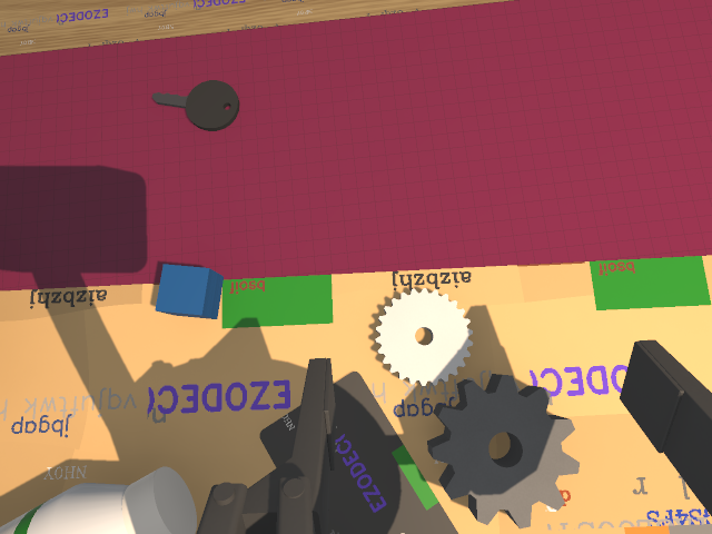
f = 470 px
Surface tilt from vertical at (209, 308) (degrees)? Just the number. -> 0
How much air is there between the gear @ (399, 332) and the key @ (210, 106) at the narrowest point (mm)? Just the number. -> 125
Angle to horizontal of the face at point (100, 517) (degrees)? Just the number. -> 43
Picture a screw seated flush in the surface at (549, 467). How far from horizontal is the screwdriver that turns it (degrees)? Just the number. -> 90
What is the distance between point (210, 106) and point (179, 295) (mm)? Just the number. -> 104
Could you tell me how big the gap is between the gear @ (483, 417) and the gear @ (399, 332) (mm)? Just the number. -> 4
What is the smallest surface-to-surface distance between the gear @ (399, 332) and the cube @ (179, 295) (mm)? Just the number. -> 76
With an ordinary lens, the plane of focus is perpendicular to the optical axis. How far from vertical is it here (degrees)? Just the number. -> 78
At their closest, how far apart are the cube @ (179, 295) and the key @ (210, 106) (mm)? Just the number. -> 76
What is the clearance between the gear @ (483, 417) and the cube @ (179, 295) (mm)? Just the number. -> 111
